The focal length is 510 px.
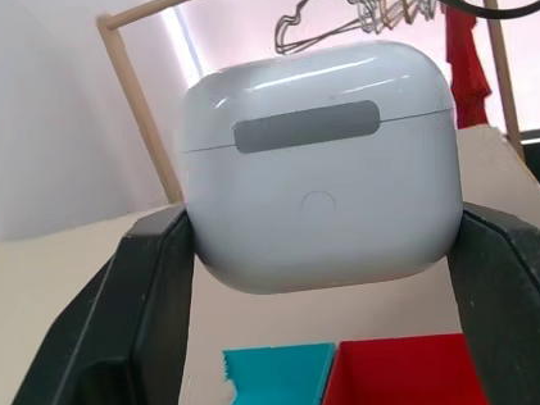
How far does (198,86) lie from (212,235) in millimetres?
27

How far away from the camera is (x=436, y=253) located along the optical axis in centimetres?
9.2

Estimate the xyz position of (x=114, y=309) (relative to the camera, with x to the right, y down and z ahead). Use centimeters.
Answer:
(-2.0, 1.4, 6.7)

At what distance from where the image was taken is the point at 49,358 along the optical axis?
0.063 meters

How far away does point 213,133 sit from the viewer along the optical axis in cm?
9.0

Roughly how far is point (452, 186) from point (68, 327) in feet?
0.216

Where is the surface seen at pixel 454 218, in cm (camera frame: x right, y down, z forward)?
(3.3, 0.3, 9.1)

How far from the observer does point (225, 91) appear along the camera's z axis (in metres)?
0.090

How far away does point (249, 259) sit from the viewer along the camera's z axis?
0.094m

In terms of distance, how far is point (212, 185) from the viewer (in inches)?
3.62

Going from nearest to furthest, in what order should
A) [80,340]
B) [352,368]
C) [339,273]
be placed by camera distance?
[80,340] → [339,273] → [352,368]

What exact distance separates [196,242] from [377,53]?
4.8 cm

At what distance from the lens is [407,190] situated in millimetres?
89

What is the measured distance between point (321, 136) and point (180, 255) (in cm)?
3.2

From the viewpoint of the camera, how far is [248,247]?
0.093 m

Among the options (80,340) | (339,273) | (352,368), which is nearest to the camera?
(80,340)

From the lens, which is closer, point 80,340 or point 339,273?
point 80,340

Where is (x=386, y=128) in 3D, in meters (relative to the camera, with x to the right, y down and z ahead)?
(0.020, -0.013, 0.087)

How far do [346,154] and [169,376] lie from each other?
46 millimetres

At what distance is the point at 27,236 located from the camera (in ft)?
2.837
